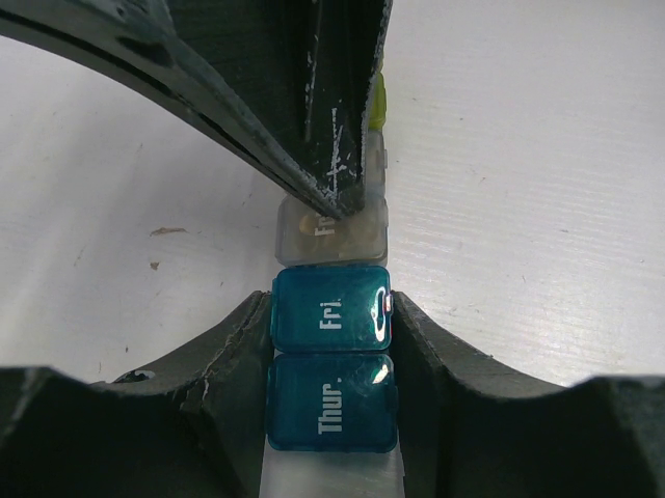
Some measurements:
Input: Please estimate how far the containers @ (333, 406) lies from the matte white tabletop @ (520, 156).
Output: 12.9cm
Input: Please estimate how far the spot at (507, 18) lies from the spot at (67, 29).
Output: 20.9cm
Input: Please estimate how far the spot at (648, 177) lies from the spot at (384, 246).
Output: 11.6cm
Input: Please estimate how far the spot at (344, 297) lies from the spot at (285, 364).
Output: 2.8cm
Input: Please tell me the depth of the spot at (98, 122) as seen from the camera.
Output: 20.7cm
Input: please estimate depth for the containers @ (333, 406)
Output: 12.1cm
